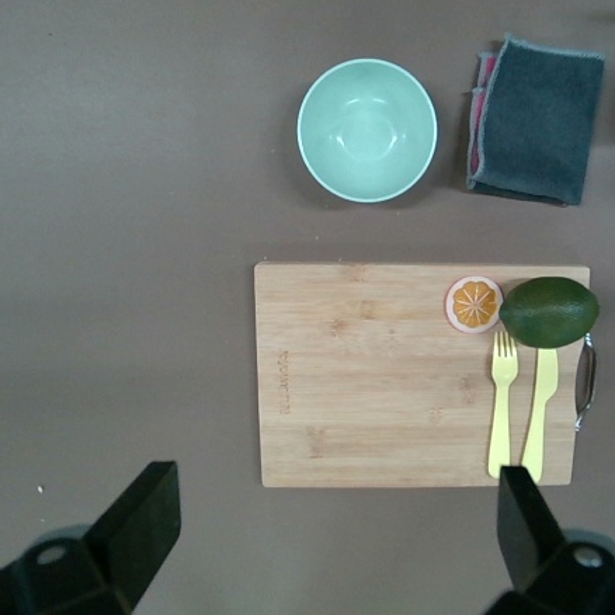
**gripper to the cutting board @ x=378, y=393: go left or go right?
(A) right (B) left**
A

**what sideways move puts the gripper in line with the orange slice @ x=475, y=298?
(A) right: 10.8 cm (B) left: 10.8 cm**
A

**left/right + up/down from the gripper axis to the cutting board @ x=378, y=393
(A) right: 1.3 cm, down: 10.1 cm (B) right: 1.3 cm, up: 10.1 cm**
A

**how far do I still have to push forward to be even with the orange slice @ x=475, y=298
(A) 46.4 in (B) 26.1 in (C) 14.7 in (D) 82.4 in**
C

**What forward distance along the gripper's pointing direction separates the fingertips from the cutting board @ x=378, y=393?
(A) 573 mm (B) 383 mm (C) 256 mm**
B

